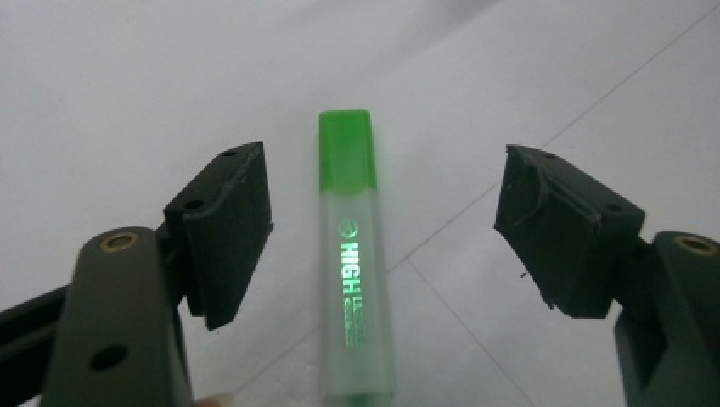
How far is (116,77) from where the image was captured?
18.8cm

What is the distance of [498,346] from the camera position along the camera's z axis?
138 millimetres

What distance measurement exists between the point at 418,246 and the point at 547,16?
15.0cm

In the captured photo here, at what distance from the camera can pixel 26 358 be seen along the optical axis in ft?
0.20

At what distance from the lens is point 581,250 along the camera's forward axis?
0.08m

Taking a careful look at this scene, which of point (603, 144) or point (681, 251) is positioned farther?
point (603, 144)

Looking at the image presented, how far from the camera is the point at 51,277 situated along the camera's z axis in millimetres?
149

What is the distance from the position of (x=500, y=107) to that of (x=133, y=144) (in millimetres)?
175

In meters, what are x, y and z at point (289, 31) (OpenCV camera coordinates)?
(-0.038, -0.093, 0.198)

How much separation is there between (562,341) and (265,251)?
0.12m

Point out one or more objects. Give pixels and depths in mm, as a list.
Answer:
- green highlighter (352, 255): 138 mm

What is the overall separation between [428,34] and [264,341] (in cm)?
16.9

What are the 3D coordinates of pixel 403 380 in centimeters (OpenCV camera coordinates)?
(1.6, 6.5, 13.4)

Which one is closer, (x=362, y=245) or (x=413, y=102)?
(x=362, y=245)

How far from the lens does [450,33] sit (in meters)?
0.20

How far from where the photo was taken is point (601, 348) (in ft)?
0.45

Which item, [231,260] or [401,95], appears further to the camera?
[401,95]

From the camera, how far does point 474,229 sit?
0.15m
